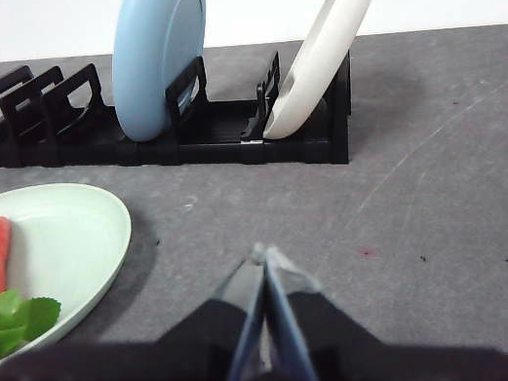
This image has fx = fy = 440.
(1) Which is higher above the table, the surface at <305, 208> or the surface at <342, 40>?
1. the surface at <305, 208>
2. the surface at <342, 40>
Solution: 2.
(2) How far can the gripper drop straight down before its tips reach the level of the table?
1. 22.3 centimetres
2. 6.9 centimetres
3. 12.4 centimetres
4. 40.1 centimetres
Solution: 3.
